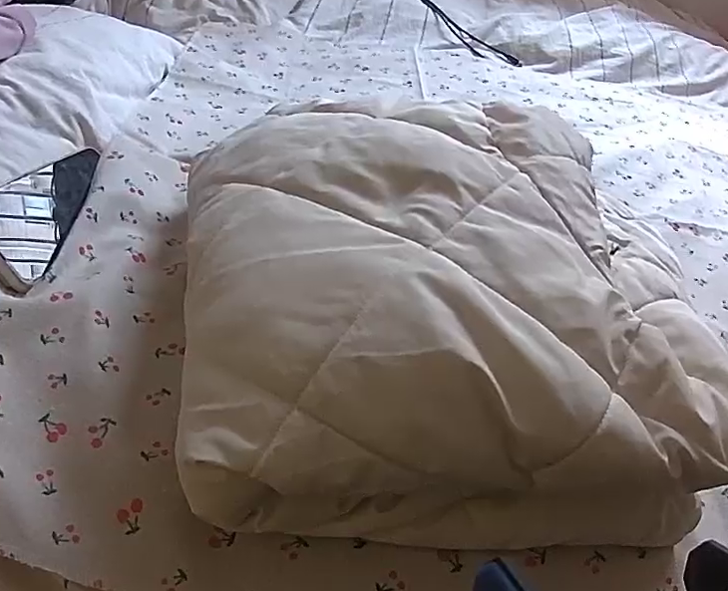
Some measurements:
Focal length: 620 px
The spot at pixel x=480, y=549 has a depth from the camera of 11.0 inches.
Between the spot at pixel x=578, y=550 and the spot at pixel x=254, y=73, the object deeper in the scene is the spot at pixel x=254, y=73.
The camera's distance to the spot at pixel x=630, y=56 is greater than its distance to the cherry-print sheet at x=62, y=420 by 26.2 inches.
Measured from the camera, the spot at pixel x=568, y=128 is 15.0 inches away.
The direct distance between the spot at pixel x=397, y=516 and the cherry-print sheet at x=62, y=420 works out to 7.1 inches.
The estimated depth of the spot at pixel x=397, y=516 from the camera is 10.4 inches.
The range from the camera to the spot at pixel x=549, y=471 is 9.1 inches.
